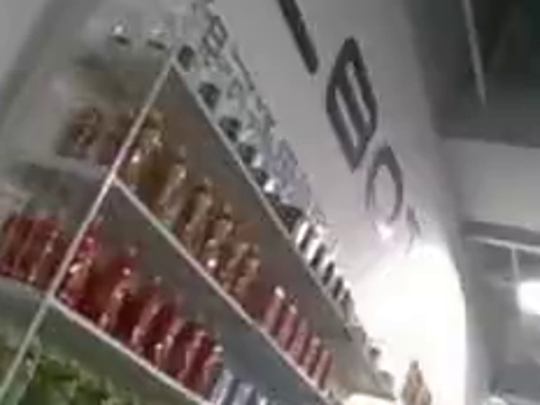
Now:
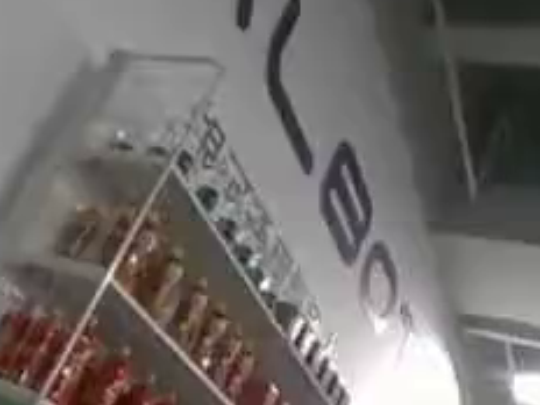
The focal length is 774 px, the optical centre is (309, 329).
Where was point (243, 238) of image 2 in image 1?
[246, 137]
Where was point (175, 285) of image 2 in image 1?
[179, 185]
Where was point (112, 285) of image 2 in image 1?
[115, 185]
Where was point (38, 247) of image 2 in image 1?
[39, 147]
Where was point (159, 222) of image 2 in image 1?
[161, 120]
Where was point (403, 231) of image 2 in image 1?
[410, 134]
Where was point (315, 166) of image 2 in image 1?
[320, 64]
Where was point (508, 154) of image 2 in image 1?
[519, 54]
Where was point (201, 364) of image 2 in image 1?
[207, 265]
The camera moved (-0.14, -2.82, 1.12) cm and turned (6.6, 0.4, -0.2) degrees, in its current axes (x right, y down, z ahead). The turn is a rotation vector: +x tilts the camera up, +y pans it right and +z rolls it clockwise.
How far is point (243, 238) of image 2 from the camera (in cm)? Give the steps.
Match in image 1: (246, 137)
Lens distortion: small
With the camera's turn undone = (246, 137) rotated by (-6.6, -0.4, 0.2) degrees = (242, 229)
Shift in y = 229 - 238 = -9 px, too small to triangulate
Depth by eye ~ 224.8 cm
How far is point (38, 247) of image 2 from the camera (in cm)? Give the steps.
Match in image 1: (39, 147)
Lens distortion: small
With the camera's turn undone = (39, 147) rotated by (-6.6, -0.4, 0.2) degrees = (39, 238)
Shift in y = 238 - 247 = -9 px, too small to triangulate
Depth by eye ~ 193.8 cm
